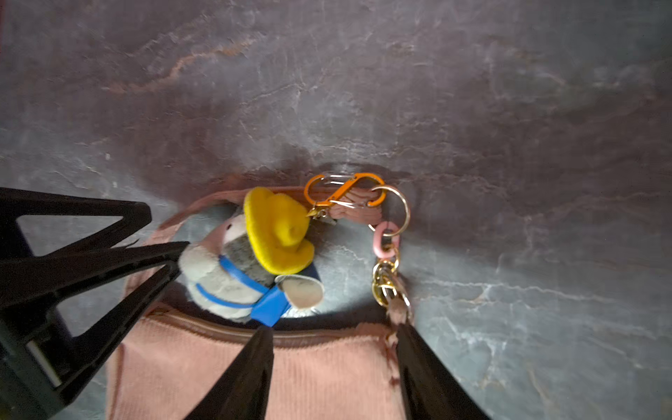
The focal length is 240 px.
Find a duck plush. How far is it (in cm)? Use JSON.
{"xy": [250, 273], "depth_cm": 13.4}
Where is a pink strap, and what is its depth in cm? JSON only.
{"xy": [383, 254], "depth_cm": 15.4}
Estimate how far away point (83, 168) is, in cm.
25.2
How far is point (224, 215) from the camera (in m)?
0.200
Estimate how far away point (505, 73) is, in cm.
14.0
